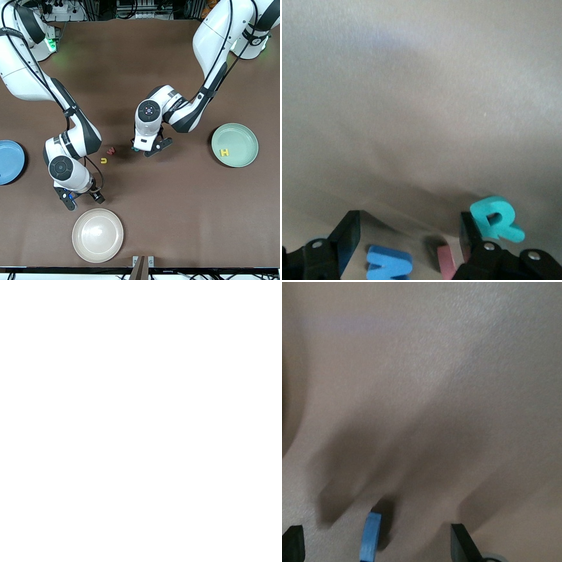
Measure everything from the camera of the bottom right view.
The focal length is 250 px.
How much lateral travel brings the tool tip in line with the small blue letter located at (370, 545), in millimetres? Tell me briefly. Something like 3 millimetres left.
